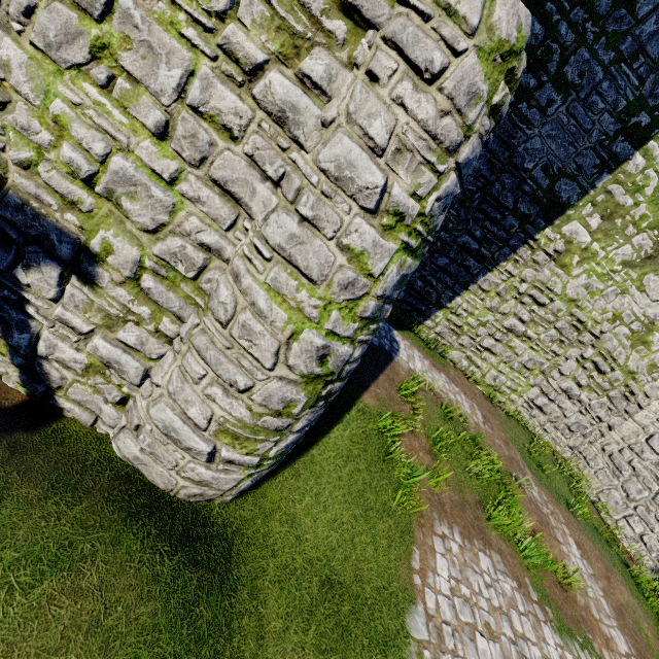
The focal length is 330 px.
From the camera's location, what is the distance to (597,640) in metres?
6.86

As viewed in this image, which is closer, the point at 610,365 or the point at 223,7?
the point at 223,7

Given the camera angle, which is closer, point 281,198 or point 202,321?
point 281,198

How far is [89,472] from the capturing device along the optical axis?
344 centimetres

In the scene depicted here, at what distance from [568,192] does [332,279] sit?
38.4 feet

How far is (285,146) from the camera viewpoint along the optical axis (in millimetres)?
2896

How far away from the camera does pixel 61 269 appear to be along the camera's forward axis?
3236 mm

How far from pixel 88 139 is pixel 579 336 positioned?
15.3 m

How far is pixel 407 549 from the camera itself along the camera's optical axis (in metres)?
5.14

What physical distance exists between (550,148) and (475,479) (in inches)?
397

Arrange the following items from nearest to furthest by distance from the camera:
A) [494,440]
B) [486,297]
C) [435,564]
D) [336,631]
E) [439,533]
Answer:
[336,631] < [435,564] < [439,533] < [494,440] < [486,297]

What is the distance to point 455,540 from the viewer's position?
6.04 metres

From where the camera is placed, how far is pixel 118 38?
2723mm

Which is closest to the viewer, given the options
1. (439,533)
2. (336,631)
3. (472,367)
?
(336,631)

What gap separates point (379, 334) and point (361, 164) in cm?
707

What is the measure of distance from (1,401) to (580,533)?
13.3 metres

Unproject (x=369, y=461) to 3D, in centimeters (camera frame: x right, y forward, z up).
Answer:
(70, 582, -234)

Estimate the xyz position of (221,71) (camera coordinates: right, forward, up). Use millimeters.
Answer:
(-909, 2783, 2179)

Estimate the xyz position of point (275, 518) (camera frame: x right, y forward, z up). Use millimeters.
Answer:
(-738, 4500, -2580)

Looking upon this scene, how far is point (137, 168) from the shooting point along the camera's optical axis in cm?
296

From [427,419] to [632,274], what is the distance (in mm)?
9997

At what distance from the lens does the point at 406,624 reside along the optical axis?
168 inches

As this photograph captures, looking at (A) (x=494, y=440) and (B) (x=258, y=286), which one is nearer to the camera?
(B) (x=258, y=286)
